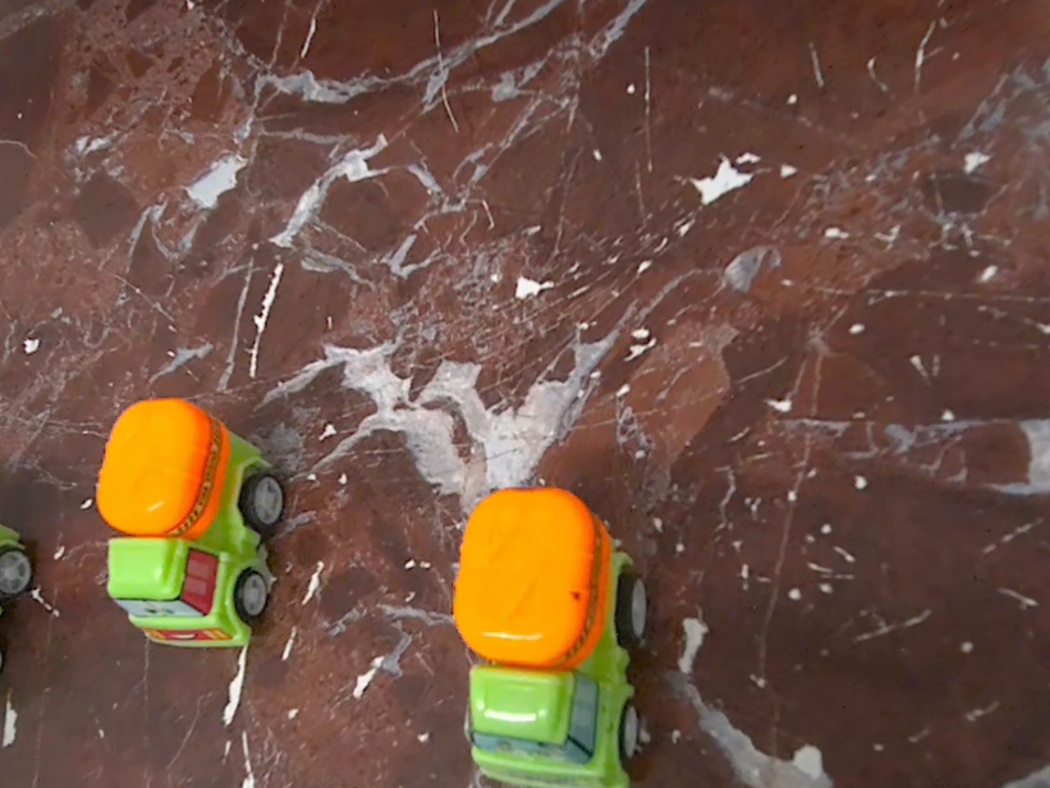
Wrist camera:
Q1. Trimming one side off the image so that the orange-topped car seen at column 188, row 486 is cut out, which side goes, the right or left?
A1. Left

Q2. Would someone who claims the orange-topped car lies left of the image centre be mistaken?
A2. No

